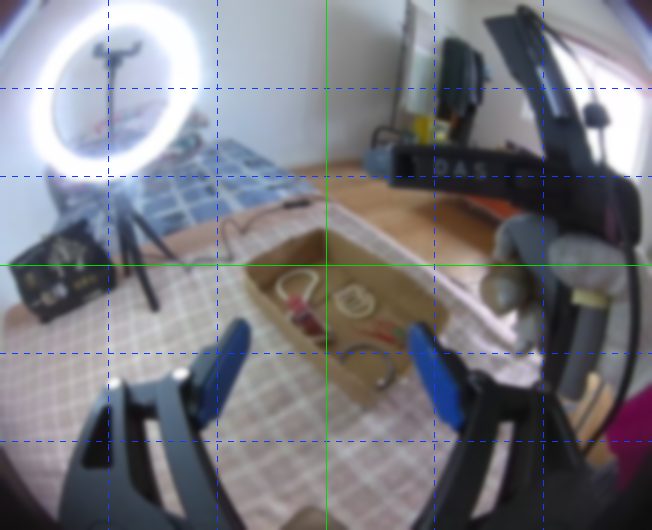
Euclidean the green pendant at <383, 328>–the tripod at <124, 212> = 43.1 centimeters
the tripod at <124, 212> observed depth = 28.9 centimeters
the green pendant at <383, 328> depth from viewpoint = 34.2 centimeters
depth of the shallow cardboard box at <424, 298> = 33.6 centimeters
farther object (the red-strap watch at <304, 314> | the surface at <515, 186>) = The red-strap watch at <304, 314>
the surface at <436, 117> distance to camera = 198.0 centimeters
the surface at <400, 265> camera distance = 45.9 centimeters
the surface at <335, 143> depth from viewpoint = 192.1 centimeters
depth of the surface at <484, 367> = 29.3 centimeters
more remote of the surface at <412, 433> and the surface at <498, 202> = The surface at <498, 202>
